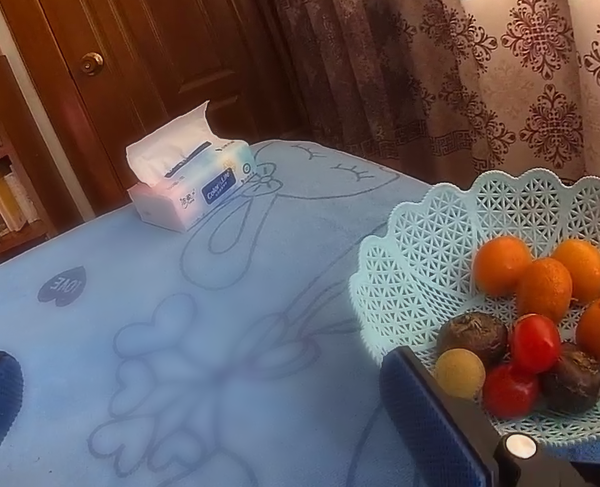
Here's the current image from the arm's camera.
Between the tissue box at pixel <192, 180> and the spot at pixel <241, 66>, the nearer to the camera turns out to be the tissue box at pixel <192, 180>.
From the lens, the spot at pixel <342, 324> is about 30.1 centimeters away.
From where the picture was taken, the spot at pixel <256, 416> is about 25.1 centimeters away.
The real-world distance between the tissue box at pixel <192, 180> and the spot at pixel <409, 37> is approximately 69.1 centimeters.
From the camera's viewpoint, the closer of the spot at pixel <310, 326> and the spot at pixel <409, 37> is the spot at pixel <310, 326>.
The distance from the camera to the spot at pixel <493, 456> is 7.5 centimeters.
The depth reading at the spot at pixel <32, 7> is 105.5 centimeters.
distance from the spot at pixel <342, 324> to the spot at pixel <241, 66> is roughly 120.8 centimeters
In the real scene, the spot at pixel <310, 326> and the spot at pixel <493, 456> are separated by 23.4 centimeters, point to point.
